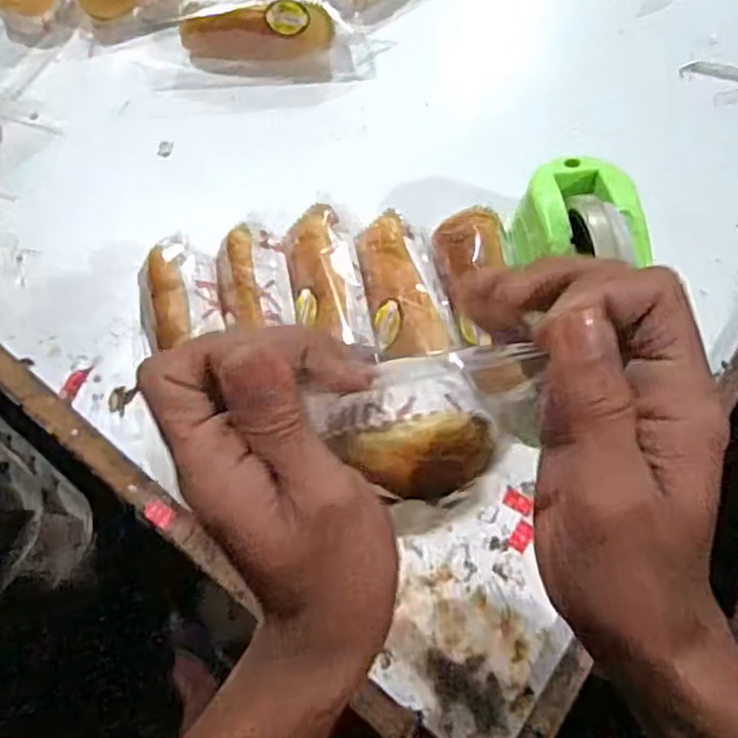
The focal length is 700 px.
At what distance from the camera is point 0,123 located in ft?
1.987

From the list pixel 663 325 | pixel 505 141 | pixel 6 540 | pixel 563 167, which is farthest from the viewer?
pixel 505 141

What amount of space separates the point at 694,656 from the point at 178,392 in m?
0.178

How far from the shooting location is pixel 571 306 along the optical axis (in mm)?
213

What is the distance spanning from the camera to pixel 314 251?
0.499m

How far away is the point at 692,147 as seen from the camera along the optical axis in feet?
1.905

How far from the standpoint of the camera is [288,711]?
9.57 inches

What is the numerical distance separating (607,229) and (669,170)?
210 mm

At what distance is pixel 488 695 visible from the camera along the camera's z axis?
1.485ft

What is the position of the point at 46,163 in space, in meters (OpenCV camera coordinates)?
(-0.287, -0.186, 0.600)

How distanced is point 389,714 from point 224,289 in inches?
11.34

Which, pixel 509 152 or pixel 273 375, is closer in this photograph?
pixel 273 375

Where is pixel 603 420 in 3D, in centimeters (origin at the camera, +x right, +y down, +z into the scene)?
(6.7, 1.3, 20.4)

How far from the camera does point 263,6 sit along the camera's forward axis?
1.888ft

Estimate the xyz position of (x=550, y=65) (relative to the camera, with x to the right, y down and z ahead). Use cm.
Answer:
(17.0, -28.7, 62.1)

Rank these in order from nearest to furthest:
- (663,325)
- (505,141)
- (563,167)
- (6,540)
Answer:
1. (663,325)
2. (563,167)
3. (6,540)
4. (505,141)

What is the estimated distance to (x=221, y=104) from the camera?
1.995ft

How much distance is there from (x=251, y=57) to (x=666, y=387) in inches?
20.69

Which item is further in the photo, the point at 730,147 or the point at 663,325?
the point at 730,147

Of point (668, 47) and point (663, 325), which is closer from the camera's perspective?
point (663, 325)

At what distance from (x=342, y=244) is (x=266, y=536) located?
31.4cm

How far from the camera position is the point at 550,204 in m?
0.448

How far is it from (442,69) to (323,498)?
1.712 ft
